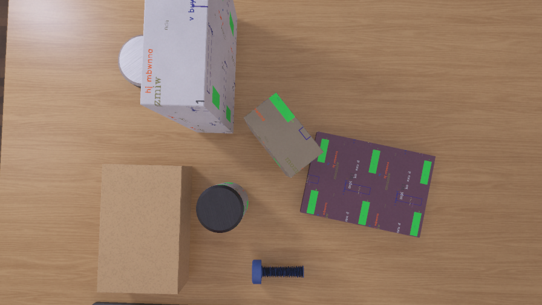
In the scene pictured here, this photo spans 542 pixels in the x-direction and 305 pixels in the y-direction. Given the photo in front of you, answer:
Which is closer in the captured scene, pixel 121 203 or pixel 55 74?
pixel 121 203

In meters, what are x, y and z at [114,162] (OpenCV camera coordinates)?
(-0.262, 0.017, 0.678)

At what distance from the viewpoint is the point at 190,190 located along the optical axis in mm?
663

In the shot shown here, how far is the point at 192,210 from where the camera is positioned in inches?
26.57

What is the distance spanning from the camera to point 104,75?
2.245 feet

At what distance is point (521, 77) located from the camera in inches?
26.91

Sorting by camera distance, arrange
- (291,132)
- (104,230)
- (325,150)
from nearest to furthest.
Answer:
(291,132) → (104,230) → (325,150)

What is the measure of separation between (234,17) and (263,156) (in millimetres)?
227

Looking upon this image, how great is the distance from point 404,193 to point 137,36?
1.640 ft

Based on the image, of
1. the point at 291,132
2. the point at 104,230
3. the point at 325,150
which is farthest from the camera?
the point at 325,150

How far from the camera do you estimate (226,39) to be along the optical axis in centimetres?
54.4

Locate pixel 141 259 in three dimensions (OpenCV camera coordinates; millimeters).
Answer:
(-189, 156, 592)

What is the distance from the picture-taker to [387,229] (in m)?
0.658

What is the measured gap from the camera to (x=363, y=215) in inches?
25.96

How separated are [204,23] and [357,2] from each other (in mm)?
391

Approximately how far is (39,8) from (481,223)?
2.708ft

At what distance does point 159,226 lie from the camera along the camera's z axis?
594 mm

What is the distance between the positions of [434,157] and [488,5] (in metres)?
0.279

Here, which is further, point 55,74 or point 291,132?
point 55,74

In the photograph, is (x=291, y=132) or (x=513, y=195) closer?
(x=291, y=132)

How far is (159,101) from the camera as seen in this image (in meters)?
0.384

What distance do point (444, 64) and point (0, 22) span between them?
5.298ft

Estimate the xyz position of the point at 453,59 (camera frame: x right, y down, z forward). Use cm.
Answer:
(30.8, -15.8, 68.5)
